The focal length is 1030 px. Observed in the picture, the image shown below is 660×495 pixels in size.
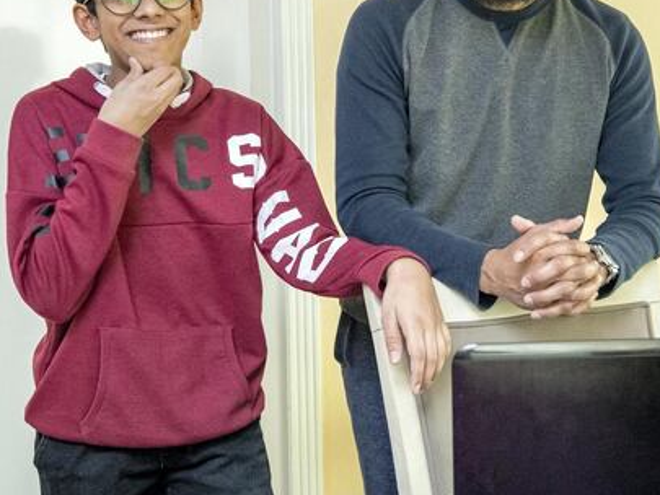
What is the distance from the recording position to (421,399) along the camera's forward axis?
119 cm

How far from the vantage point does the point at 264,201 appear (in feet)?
5.11

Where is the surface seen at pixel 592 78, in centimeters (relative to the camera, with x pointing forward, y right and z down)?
(156, 41, -26)

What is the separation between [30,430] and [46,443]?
99 cm

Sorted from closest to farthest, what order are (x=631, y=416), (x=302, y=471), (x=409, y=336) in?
(x=631, y=416) → (x=409, y=336) → (x=302, y=471)

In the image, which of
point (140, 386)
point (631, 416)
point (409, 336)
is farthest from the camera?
point (140, 386)

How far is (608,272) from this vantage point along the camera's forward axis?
1.26 m

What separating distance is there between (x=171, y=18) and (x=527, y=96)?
544mm

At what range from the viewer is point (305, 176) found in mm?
1585

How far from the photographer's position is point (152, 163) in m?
1.52

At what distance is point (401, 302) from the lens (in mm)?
1187

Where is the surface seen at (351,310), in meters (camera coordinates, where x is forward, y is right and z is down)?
(1.57, 0.03, 0.09)

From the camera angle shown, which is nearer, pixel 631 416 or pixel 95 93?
pixel 631 416

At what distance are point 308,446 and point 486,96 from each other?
125cm

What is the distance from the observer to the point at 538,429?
0.83 metres

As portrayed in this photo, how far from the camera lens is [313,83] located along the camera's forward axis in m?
2.43

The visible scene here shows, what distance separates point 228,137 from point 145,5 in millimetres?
225

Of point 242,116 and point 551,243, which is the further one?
point 242,116

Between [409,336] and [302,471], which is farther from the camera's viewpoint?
[302,471]

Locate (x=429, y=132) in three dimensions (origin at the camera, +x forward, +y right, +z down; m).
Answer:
(1.53, 0.15, -0.17)

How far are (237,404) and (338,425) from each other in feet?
3.63

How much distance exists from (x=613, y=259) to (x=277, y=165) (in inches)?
21.6

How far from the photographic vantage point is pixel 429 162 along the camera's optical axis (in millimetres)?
1532
